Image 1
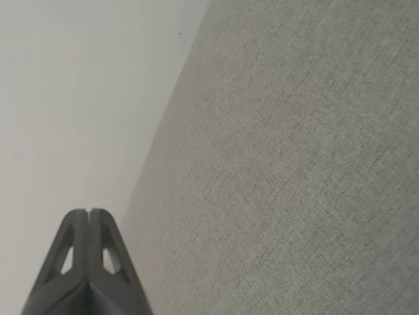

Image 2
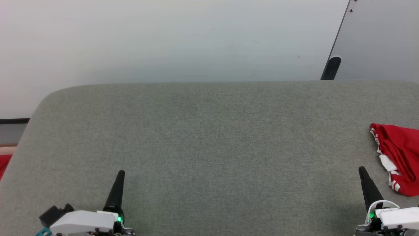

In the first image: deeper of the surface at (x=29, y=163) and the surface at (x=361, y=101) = the surface at (x=29, y=163)
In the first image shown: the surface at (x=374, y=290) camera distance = 0.175 m
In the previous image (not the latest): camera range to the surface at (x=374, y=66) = 0.193 m
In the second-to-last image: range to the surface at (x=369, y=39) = 0.198 m
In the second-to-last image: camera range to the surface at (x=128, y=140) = 0.607 m
